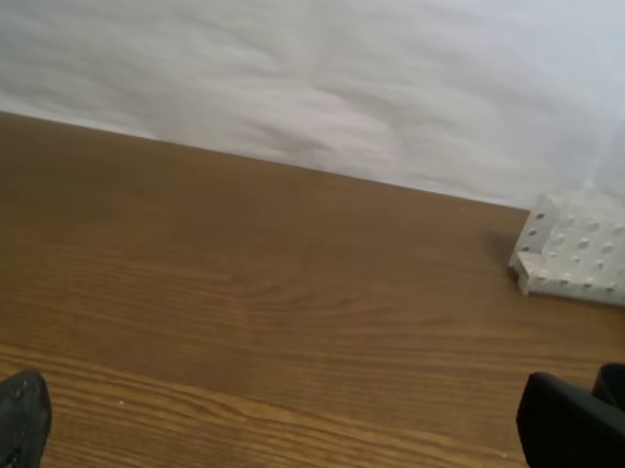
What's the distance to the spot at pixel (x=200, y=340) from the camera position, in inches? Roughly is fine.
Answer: 13 in.
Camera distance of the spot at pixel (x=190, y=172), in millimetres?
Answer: 569 mm.
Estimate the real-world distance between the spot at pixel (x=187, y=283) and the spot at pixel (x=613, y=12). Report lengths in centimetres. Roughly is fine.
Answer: 52 cm.
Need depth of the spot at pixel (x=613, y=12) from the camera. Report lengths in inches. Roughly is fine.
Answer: 20 in.
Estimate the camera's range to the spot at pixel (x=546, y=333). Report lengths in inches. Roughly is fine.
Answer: 16 in.
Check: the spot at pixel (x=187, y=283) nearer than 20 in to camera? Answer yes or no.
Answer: Yes.
